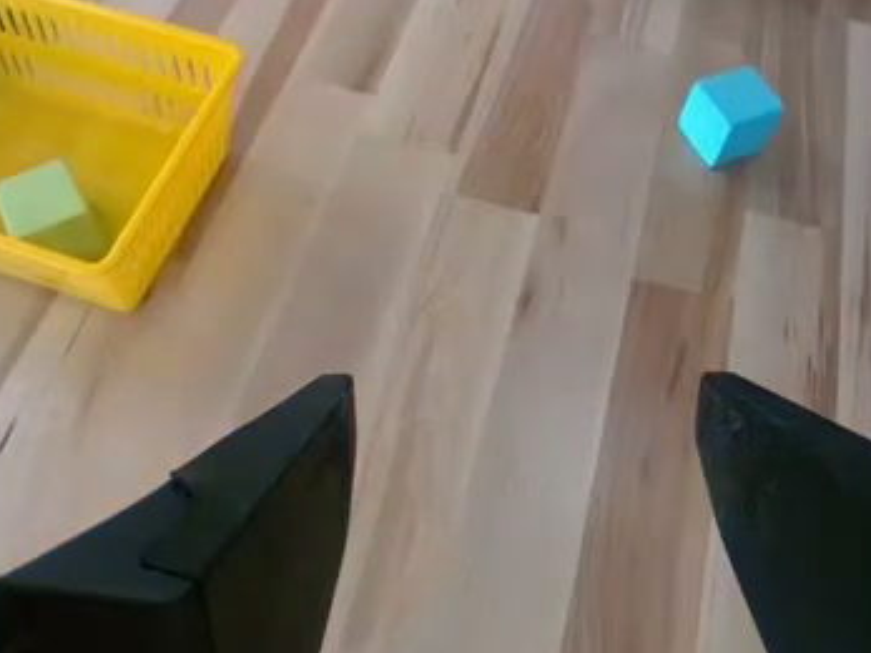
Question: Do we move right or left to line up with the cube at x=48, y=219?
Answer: Left.

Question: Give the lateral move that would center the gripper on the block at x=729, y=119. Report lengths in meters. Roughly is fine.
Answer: Right by 0.11 m.

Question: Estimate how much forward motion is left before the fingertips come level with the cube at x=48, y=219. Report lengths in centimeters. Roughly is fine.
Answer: 21 cm.

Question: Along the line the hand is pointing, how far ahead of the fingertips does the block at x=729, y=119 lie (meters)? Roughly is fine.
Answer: 0.27 m.

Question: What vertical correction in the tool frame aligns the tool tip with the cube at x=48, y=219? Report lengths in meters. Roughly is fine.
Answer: Down by 0.03 m.

